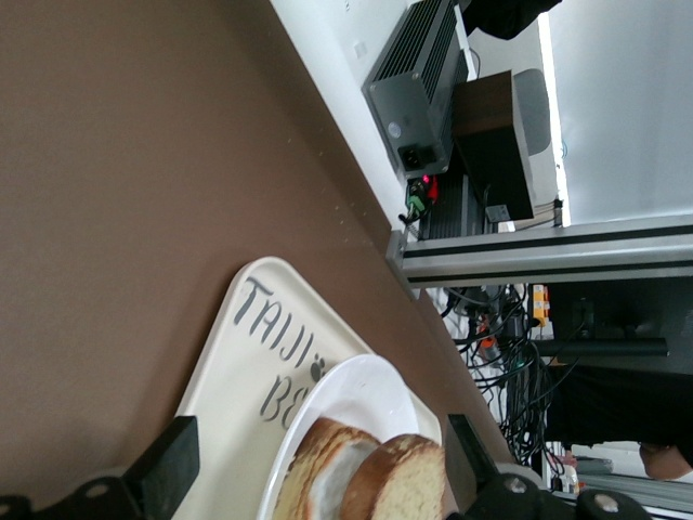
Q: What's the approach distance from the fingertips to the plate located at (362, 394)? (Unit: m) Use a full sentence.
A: Looking down the gripper's axis, the fingertips are behind the plate located at (362, 394) by 0.150 m.
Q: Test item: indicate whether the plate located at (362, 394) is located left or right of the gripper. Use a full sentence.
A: Relative to the gripper, the plate located at (362, 394) is on the right.
